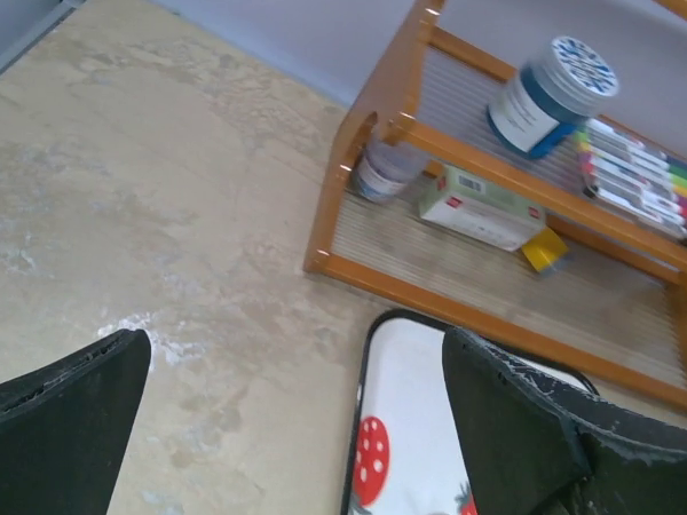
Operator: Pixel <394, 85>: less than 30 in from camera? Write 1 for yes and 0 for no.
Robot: 1
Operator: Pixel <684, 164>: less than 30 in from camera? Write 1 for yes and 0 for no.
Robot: 1
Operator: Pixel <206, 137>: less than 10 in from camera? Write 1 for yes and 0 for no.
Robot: 0
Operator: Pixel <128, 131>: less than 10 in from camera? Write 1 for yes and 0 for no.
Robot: 0
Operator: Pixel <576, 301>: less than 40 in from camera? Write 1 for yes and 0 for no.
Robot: 1
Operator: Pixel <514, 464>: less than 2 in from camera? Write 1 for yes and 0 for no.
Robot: 0
